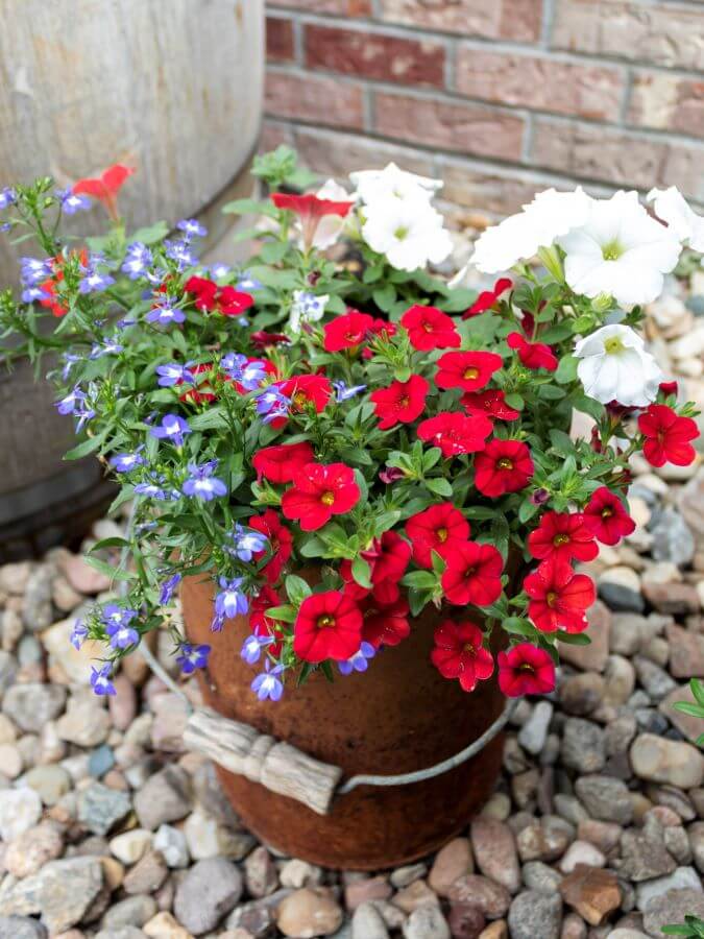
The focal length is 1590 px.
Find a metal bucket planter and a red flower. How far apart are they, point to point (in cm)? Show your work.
Metal bucket planter: pixel (347, 747), depth ≈ 113.0 cm
Red flower: pixel (310, 210), depth ≈ 118.8 cm
Difference across the image ≈ 39.1 cm
Depth difference = 118.8 − 113.0 = 5.8 cm
Straight-line distance = √(difference across the image² + depth difference²) = √(39.1² + 5.8²) = 39.5 cm
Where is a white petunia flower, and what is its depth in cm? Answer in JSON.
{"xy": [620, 251], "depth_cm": 104.4}
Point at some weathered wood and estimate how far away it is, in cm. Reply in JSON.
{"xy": [263, 760], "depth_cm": 113.2}
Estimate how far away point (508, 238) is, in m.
1.046
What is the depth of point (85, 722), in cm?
138.4
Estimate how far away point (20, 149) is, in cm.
124.8
